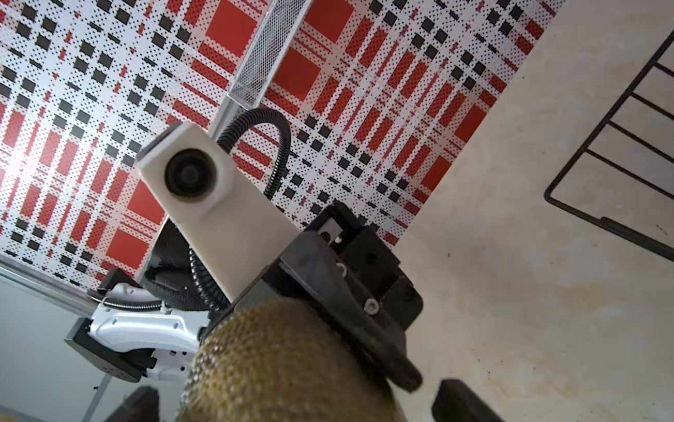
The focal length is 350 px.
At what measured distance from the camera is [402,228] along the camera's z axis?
81.2 centimetres

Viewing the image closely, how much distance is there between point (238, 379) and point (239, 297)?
0.259 feet

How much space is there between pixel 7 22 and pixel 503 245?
879 millimetres

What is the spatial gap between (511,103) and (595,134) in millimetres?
341

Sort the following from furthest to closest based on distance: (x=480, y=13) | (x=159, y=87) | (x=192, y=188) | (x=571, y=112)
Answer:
1. (x=480, y=13)
2. (x=159, y=87)
3. (x=571, y=112)
4. (x=192, y=188)

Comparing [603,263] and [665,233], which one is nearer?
[665,233]

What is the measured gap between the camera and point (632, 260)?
36.7 centimetres

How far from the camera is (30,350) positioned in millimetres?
744

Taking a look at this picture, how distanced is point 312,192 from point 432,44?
35.6 cm

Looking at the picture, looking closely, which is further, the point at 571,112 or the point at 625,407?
the point at 571,112

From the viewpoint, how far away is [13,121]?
593 mm

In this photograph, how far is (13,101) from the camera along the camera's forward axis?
0.583 m

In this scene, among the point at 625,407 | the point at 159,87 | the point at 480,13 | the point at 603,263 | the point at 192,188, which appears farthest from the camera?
the point at 480,13

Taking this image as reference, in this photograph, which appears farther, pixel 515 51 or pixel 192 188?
pixel 515 51

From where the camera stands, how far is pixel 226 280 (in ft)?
0.497

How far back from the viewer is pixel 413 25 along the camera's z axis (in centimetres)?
68.1

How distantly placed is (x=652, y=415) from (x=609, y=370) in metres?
0.041

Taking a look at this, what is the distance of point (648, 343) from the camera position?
32.6 cm

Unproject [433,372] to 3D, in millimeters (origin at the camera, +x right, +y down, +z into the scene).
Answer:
(131, 209, 500)

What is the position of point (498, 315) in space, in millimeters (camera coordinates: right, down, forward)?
(197, 122, 459)

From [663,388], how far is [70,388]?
1.091 metres

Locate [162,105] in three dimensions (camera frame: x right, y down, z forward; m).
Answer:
(-0.337, -0.190, 0.635)

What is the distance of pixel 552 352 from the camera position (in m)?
0.386
